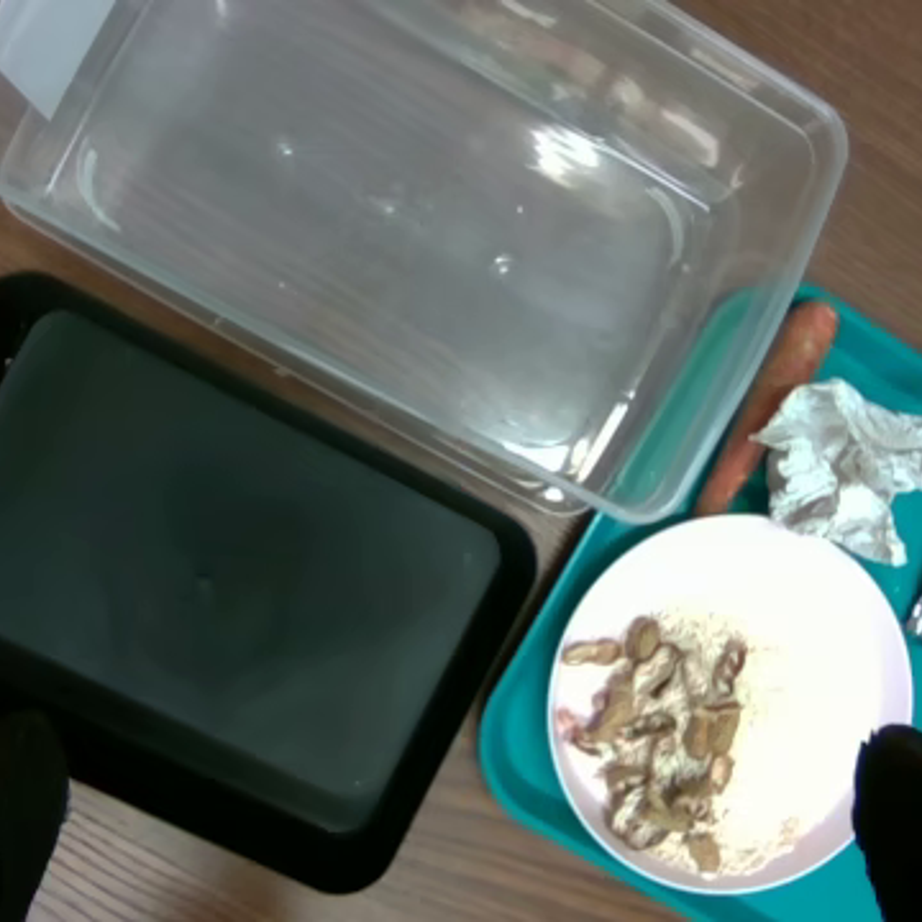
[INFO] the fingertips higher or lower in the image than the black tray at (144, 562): Lower.
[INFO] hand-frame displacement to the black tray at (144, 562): Left 15 cm, down 14 cm, forward 26 cm.
